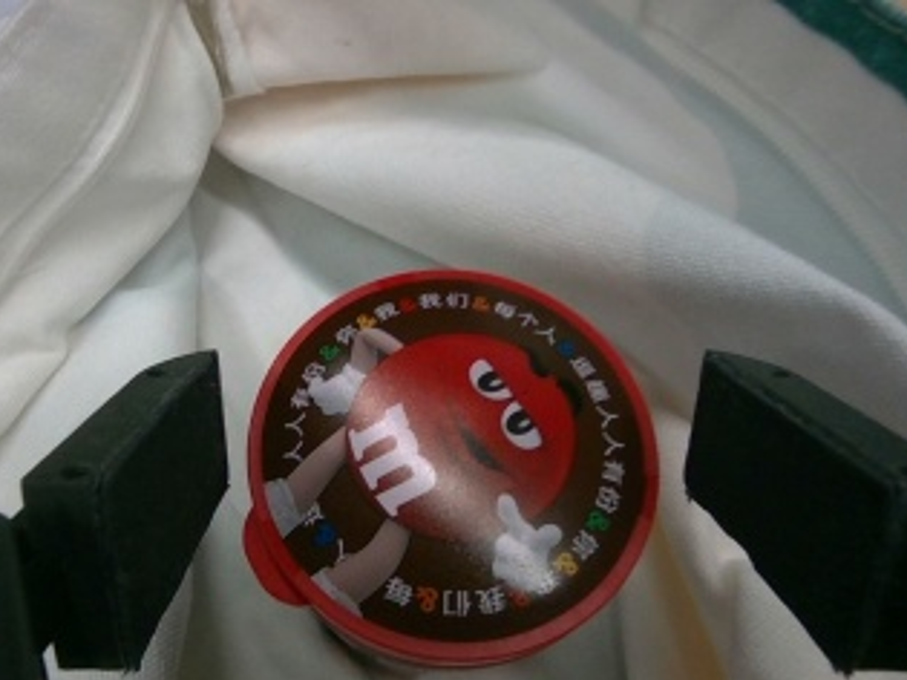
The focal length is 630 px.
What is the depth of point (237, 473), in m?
0.163
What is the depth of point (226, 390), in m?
0.177
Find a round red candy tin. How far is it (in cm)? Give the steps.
Location: (453, 445)
Edge pixels: (251, 468), (655, 468)
Size in the image = 655 - 251 = 404 px
True size ~ 6.1 cm
Distance = focal length * true size / size in the image = 630 * 6.1 / 404 = 9.5 cm
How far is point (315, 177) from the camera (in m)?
0.174
